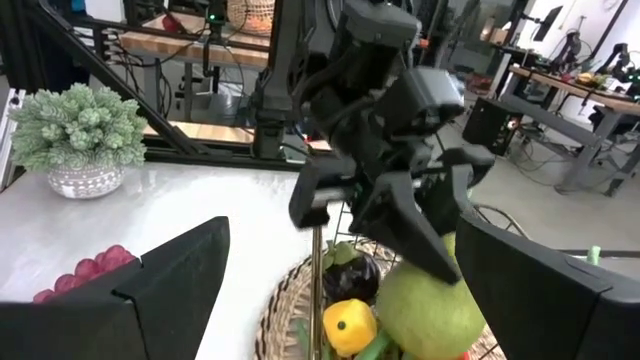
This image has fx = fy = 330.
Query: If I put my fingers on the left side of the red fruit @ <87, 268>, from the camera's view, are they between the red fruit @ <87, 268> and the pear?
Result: no
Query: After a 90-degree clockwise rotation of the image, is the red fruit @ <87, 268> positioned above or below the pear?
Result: above
